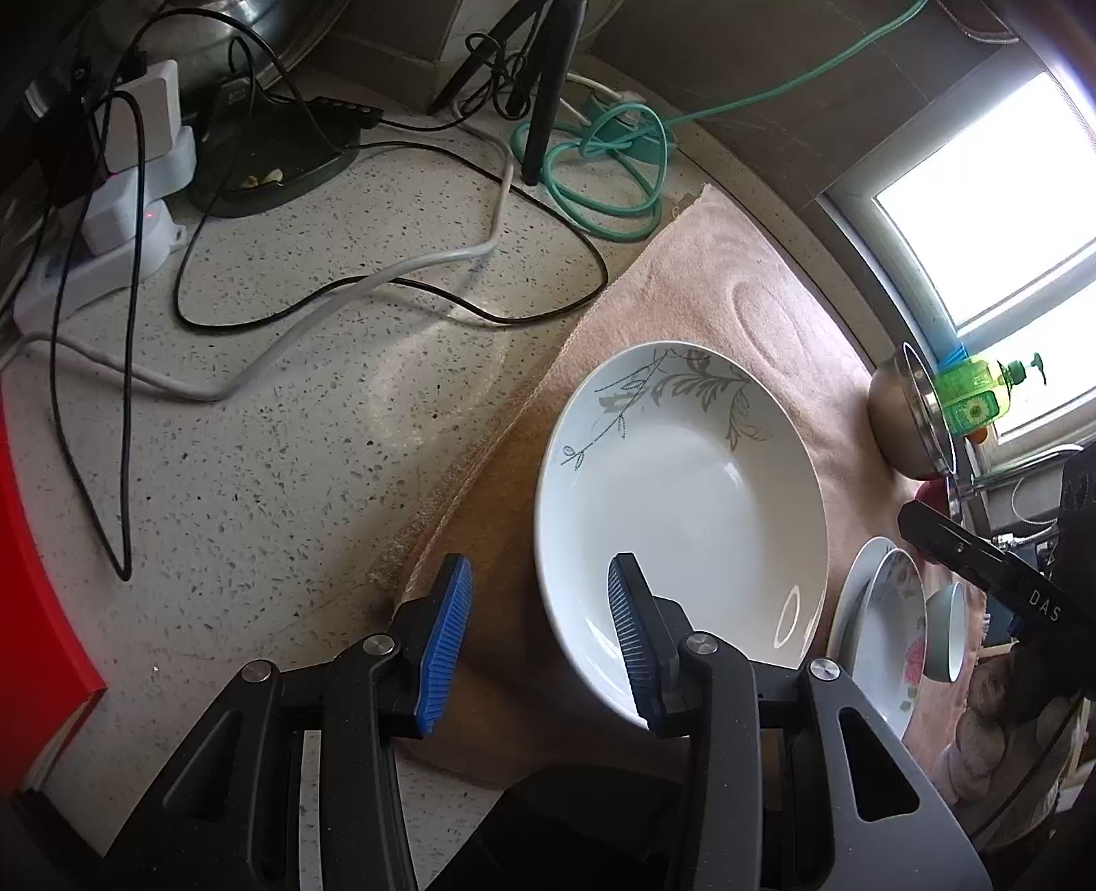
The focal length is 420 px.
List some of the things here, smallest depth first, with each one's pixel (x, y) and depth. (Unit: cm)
1. brown cloth: [516, 708], 15.5 cm
2. white floral plate: [672, 456], 20.1 cm
3. white floral plate: [866, 562], 21.8 cm

